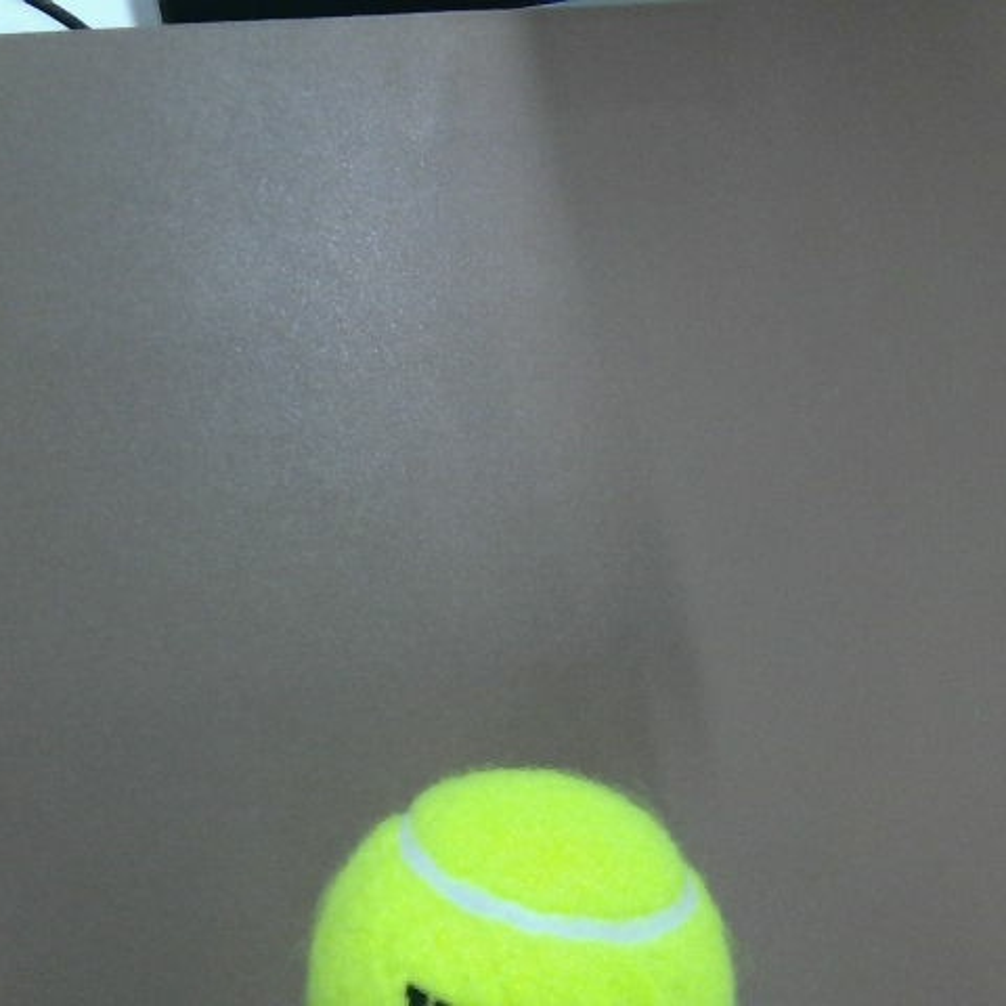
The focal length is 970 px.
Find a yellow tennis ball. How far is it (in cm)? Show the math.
Pixel: (598, 885)
Edge pixels: (330, 887), (705, 887)
Span in pixels = 705 - 330 = 375 px
Physical span ~ 6.1 cm
Distance = focal length * physical span / span in pixels = 970 * 6.1 / 375 = 15.8 cm
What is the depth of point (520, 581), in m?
0.213
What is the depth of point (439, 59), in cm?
24.1
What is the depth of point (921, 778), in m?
0.216
